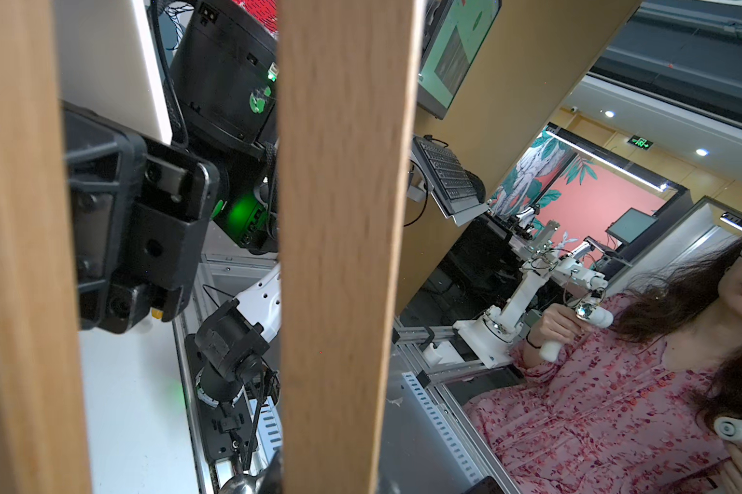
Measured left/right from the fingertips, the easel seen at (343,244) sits 0.3 cm to the right.
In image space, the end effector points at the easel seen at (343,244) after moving up.
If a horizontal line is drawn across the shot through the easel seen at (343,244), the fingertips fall below it.
